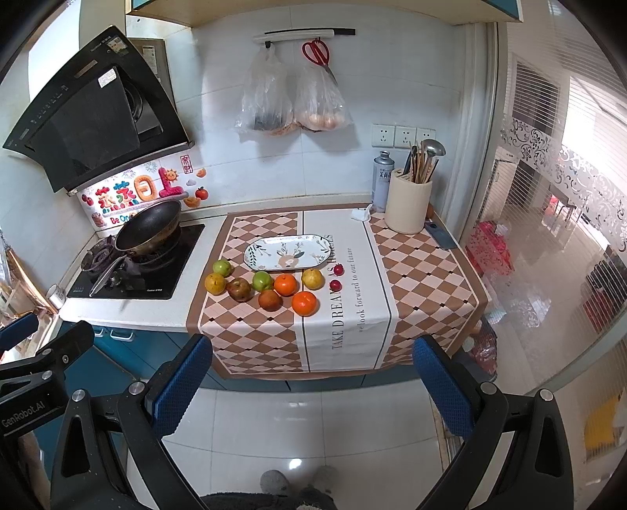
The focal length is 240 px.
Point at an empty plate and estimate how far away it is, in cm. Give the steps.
Pixel: (255, 251)
Endpoints: (244, 256), (331, 250)
Apparent size = √((331 - 244)² + (256 - 250)²) = 87 px
Actual size ≈ 28.1 cm
Depth = focal length · actual size / apparent size = 240 · 28.1 / 87 = 77.5 cm
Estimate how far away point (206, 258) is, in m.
0.803
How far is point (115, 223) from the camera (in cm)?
98.1
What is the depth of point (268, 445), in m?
0.963
